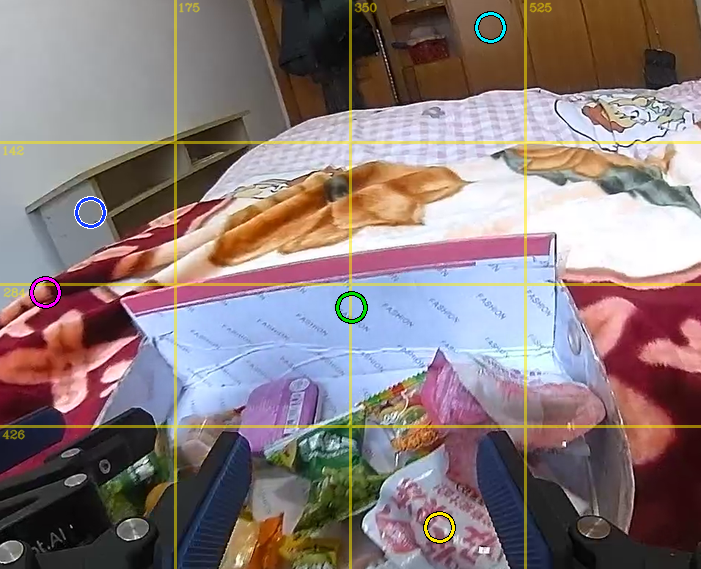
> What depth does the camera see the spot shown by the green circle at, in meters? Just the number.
0.26
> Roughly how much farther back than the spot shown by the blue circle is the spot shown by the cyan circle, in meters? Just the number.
0.99
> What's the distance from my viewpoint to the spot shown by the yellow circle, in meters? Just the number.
0.15
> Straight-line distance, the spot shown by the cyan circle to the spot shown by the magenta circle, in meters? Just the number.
2.69
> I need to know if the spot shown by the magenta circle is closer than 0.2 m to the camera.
No
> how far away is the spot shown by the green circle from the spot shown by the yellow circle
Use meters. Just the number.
0.14
